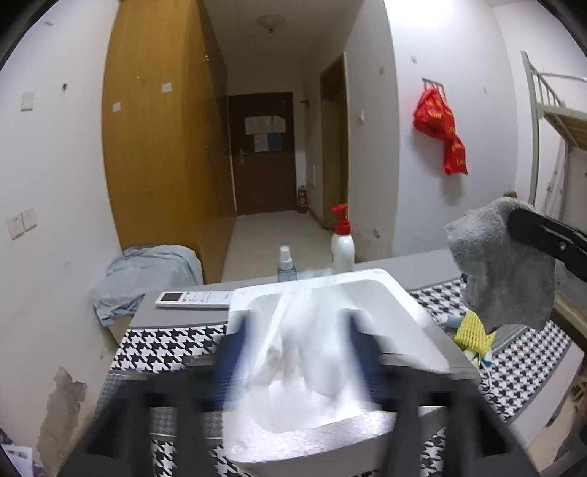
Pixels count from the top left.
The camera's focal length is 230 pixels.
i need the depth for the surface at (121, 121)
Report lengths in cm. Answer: 100.8 cm, roughly.
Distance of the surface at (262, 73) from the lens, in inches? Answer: 122.6 in, roughly.
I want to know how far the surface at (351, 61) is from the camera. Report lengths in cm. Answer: Looks like 158.1 cm.
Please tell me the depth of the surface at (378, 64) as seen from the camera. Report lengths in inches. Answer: Its depth is about 48.2 in.
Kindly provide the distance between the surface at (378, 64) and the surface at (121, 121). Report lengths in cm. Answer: About 171.7 cm apart.
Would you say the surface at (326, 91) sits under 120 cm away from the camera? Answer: nope
